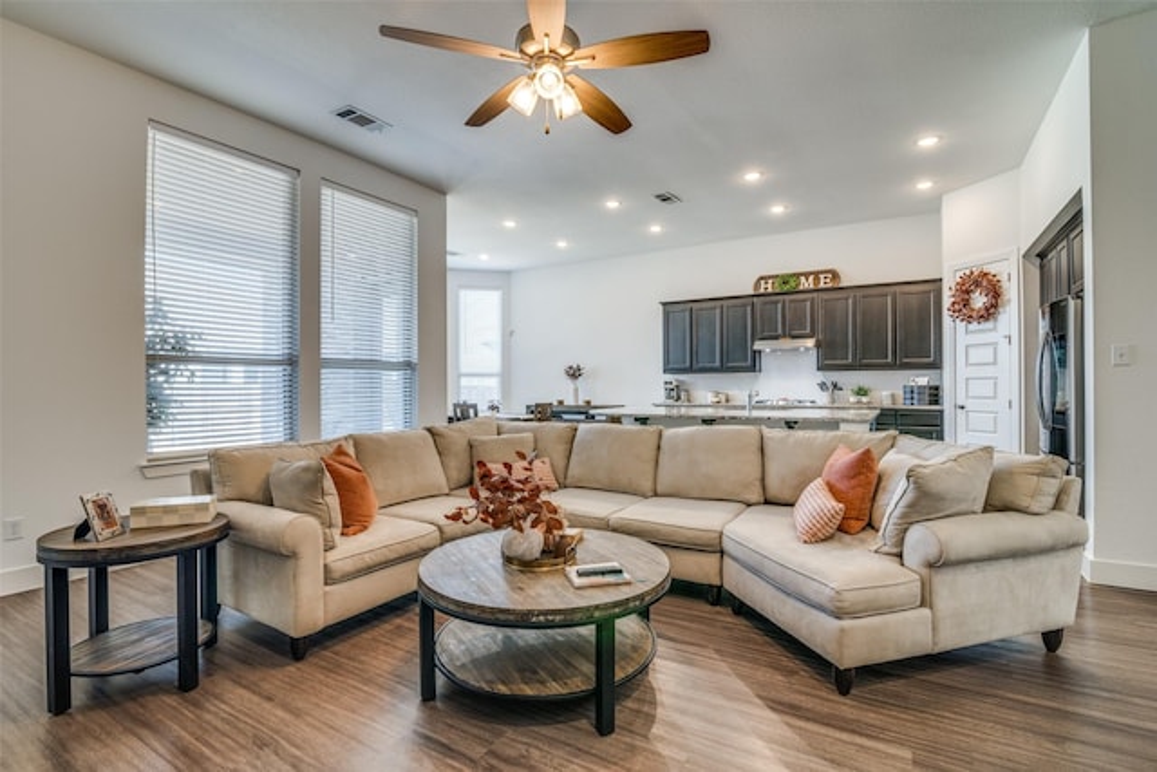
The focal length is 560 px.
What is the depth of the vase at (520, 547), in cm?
221.3
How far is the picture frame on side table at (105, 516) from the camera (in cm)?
212.3
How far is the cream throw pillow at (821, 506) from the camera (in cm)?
261.7
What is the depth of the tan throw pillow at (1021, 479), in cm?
234.8
